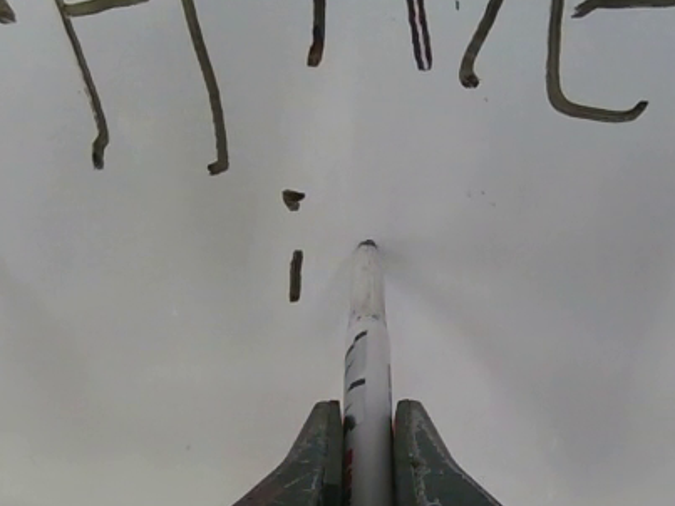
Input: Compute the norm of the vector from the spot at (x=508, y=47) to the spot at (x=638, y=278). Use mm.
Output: Around 75 mm.
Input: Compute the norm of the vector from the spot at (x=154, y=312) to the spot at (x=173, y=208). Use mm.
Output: Around 38 mm.
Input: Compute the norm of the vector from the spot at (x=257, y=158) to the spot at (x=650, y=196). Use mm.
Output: Around 95 mm.
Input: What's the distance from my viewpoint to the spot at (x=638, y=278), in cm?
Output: The spot at (x=638, y=278) sits about 18.7 cm away.
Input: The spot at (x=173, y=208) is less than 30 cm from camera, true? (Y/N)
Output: Y.
